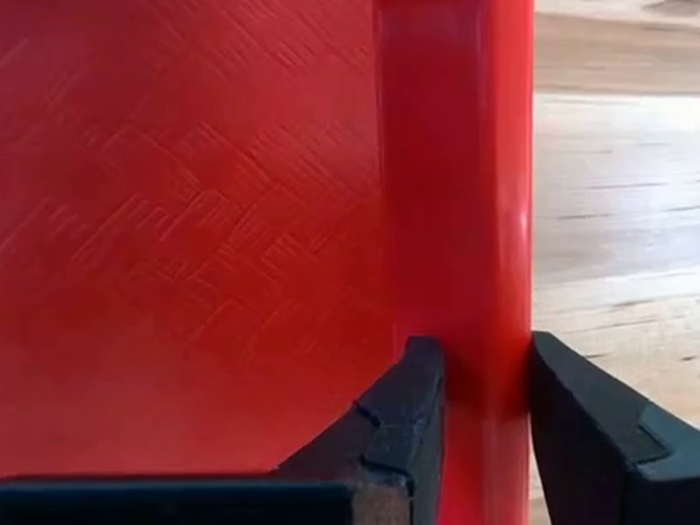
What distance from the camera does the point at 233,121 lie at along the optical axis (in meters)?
0.10

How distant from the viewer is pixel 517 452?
94mm

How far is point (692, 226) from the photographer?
0.434 feet

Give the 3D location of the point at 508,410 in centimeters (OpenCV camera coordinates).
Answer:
(2.7, 2.5, 9.1)

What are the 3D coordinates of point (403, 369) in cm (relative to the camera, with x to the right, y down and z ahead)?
(0.9, 1.7, 8.6)

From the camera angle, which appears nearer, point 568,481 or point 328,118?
point 568,481

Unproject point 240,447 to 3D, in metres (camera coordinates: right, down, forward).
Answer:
(-0.022, 0.038, 0.116)

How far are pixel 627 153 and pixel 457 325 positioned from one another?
0.221 feet

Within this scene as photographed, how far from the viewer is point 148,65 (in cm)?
9.8

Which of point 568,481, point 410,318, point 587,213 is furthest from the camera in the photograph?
point 587,213

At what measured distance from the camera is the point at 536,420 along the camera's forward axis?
0.290 feet

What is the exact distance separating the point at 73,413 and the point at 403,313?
6.2 centimetres

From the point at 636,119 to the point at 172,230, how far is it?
0.10 meters

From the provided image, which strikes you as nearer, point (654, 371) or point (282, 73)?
point (282, 73)

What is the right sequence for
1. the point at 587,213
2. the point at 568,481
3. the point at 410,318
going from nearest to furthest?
the point at 568,481
the point at 410,318
the point at 587,213

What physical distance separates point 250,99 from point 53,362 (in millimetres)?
58

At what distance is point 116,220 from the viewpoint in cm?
10.3

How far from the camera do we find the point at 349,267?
0.11 metres

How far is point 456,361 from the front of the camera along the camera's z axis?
9.4 centimetres

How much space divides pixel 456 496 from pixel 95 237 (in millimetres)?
77

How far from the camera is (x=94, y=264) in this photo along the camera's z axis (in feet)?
0.34

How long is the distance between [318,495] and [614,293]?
118 mm
